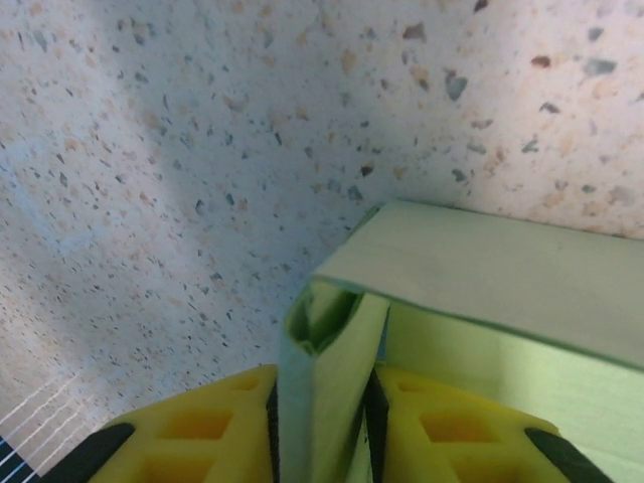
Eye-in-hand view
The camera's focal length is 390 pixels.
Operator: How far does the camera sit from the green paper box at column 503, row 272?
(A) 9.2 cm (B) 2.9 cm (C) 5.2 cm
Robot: C
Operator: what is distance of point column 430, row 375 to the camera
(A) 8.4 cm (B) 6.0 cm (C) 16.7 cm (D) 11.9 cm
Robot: A
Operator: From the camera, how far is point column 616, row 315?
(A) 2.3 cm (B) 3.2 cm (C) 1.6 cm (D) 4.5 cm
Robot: D
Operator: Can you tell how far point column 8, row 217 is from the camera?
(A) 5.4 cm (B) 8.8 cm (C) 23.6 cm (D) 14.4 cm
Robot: D
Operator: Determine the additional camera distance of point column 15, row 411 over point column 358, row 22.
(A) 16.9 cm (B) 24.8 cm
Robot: B
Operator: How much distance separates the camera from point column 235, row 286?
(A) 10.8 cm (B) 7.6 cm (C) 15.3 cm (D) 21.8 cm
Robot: A
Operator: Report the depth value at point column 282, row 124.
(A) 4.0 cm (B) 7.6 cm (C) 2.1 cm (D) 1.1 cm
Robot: B
